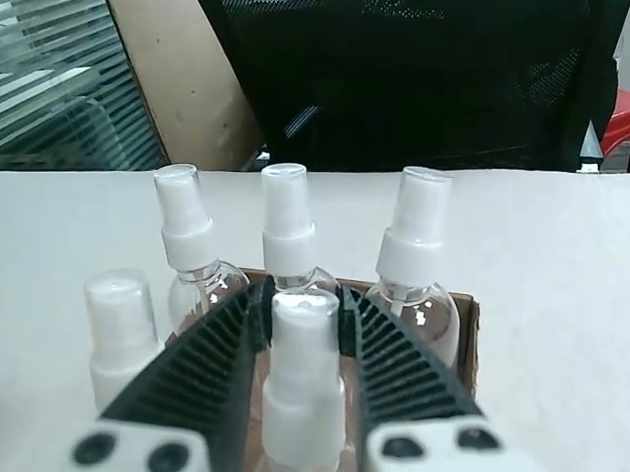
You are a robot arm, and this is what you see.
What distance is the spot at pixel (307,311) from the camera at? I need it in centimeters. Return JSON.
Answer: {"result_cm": 12}
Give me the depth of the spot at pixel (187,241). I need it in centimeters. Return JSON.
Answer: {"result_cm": 21}
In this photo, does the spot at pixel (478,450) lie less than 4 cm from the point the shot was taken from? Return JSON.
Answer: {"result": false}
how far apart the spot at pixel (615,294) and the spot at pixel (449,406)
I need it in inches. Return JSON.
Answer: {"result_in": 14}
